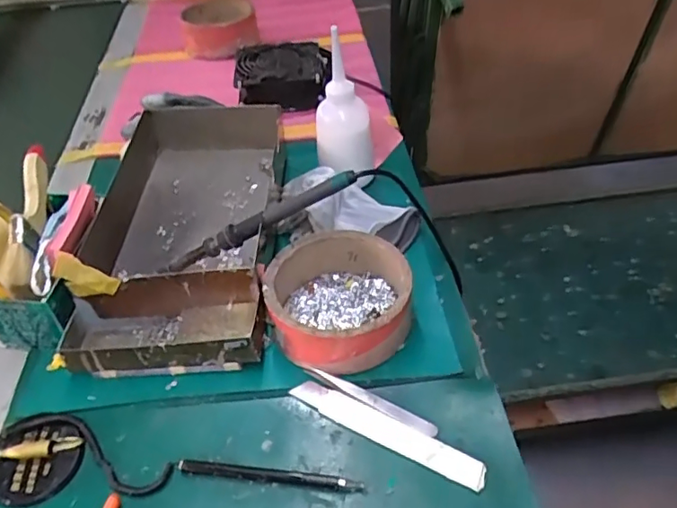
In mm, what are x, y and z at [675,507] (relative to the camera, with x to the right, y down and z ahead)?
(631, 475, 1048)

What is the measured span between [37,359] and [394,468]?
320 mm

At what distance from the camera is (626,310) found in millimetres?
1182

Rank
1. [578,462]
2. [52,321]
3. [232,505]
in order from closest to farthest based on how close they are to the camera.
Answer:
1. [232,505]
2. [52,321]
3. [578,462]

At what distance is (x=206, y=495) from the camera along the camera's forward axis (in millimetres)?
401

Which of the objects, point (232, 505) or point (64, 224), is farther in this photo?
point (64, 224)

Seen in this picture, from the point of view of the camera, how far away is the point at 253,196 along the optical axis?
0.628 meters

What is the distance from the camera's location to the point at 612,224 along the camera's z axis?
1363 millimetres

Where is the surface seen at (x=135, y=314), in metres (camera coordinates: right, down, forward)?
(-0.178, 0.053, 0.489)

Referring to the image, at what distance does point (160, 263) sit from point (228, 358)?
0.148m

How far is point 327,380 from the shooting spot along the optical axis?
17.70 inches

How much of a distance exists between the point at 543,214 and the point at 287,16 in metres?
0.783

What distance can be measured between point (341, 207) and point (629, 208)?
111.1cm

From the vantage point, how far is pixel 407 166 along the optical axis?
2.139 ft

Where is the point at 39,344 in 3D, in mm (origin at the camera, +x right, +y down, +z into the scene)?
(-262, 79, 489)

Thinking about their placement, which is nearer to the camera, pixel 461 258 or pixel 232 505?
pixel 232 505

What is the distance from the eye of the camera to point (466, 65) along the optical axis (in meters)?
1.037

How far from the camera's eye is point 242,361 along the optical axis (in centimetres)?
45.9

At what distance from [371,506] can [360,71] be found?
0.676 metres

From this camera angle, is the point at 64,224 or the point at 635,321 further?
the point at 635,321

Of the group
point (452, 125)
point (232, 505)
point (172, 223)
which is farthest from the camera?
point (452, 125)

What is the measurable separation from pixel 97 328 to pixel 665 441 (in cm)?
108.5

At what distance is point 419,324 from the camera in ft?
1.626
